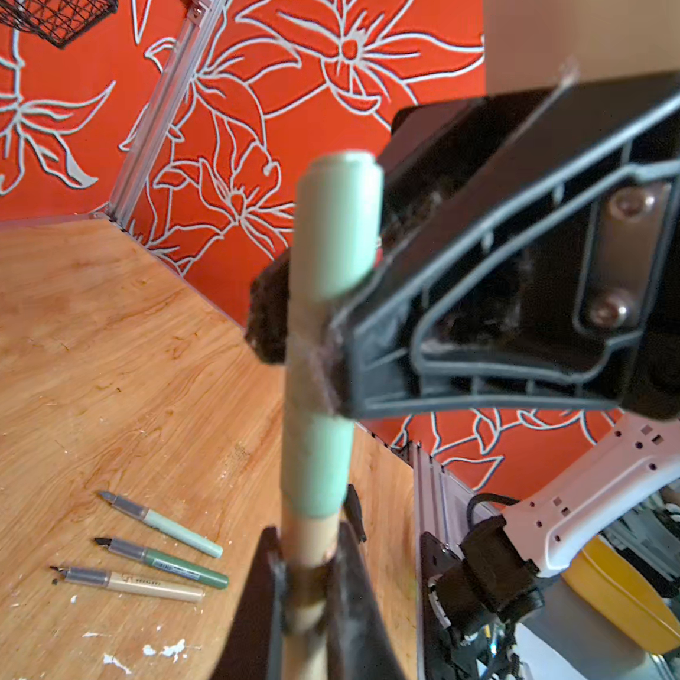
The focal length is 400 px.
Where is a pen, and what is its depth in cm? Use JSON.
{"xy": [156, 559], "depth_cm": 34.0}
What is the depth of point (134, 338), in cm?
53.9
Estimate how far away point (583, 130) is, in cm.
7.2
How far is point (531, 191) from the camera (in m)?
0.066
